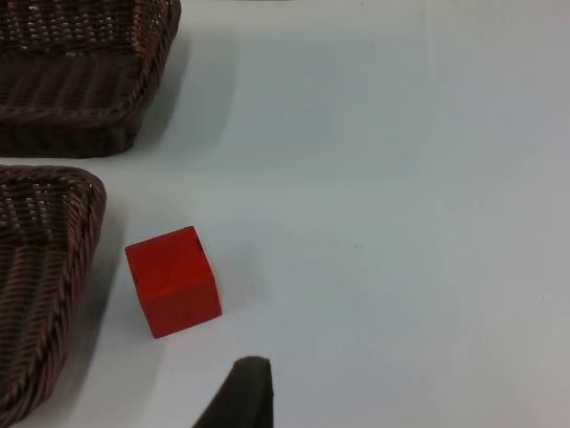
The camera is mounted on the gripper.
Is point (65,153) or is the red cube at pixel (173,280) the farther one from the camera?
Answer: Point (65,153) is farther.
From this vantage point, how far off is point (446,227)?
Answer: I'd say 0.490 m.
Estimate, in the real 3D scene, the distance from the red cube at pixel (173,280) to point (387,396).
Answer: It's about 0.155 m.
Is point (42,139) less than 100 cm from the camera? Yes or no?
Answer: Yes
